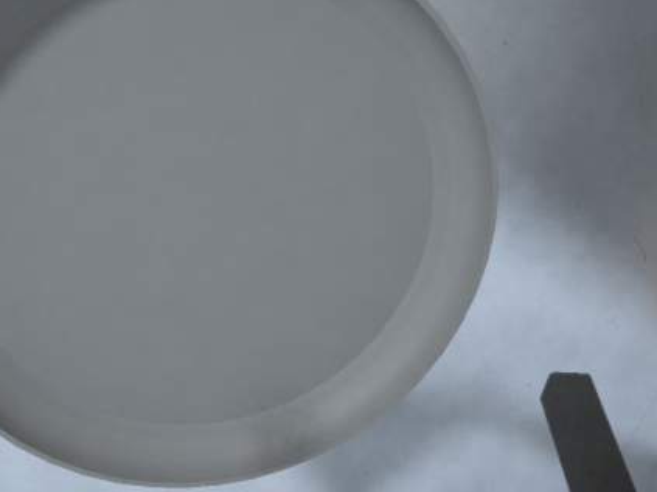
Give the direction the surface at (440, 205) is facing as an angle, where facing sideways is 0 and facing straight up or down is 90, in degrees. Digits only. 63
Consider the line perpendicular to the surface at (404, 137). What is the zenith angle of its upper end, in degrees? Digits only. 0
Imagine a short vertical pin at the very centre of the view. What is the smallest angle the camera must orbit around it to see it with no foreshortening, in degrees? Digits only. 62
